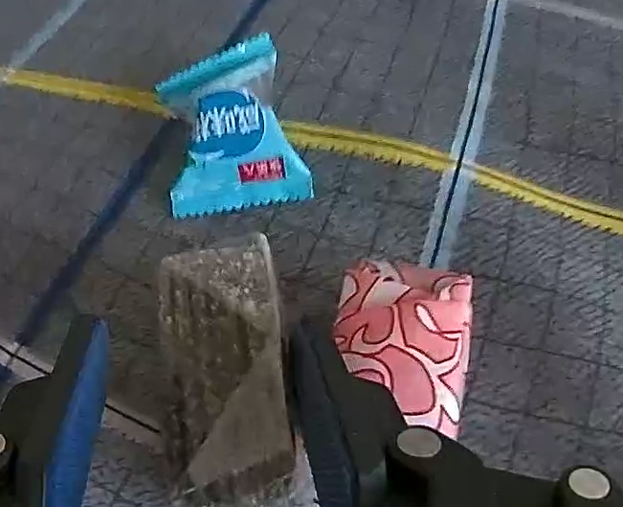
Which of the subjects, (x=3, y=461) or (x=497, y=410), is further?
(x=497, y=410)

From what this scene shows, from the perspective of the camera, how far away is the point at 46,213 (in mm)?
192

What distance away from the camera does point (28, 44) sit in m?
0.255

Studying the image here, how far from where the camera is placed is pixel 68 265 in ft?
0.586

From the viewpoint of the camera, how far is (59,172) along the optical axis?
0.202m

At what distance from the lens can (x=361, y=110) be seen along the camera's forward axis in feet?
0.676

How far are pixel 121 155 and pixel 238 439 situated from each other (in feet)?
0.427

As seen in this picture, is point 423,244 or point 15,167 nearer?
point 423,244

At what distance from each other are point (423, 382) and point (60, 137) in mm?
166

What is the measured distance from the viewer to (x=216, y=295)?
12.7cm

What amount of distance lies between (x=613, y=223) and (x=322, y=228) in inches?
3.70

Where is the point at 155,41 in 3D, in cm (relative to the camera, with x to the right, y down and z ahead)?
(-6.7, -9.3, 24.1)

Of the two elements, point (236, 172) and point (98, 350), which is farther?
point (236, 172)

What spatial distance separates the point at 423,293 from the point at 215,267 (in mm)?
49

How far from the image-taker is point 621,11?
23.0cm

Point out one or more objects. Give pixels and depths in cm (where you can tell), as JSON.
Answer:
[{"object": "blue sweet packet", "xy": [233, 144], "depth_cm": 17.9}, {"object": "clear-wrapped brown bar", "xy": [224, 374]}, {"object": "checked cloth", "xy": [583, 67], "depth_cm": 21.0}, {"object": "pink patterned sweet", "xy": [406, 345], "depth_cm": 13.1}]

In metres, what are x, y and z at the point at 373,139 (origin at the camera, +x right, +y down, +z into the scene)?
(0.022, -0.038, 0.197)

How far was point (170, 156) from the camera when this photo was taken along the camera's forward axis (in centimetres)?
20.2
